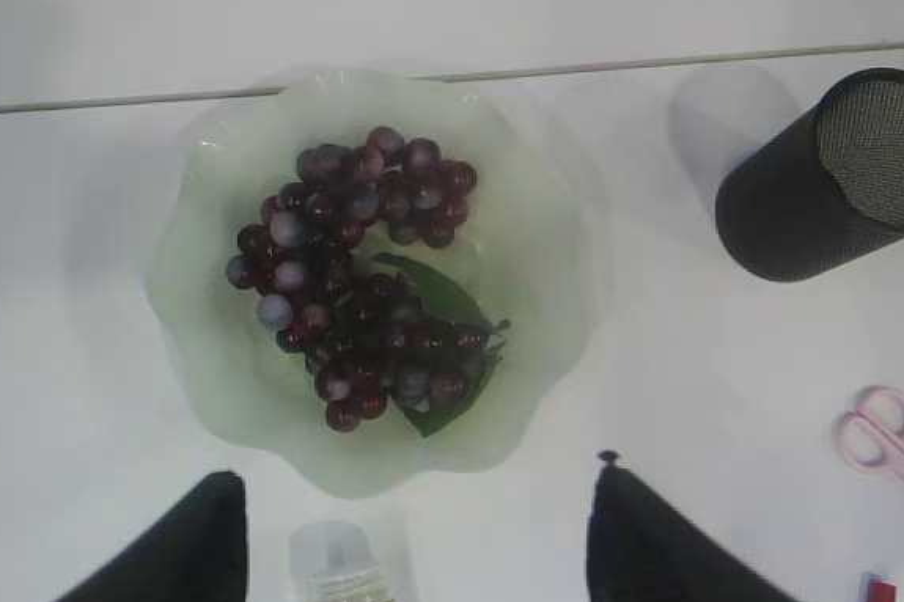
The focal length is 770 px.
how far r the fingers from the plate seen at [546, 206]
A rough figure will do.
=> 312 mm.
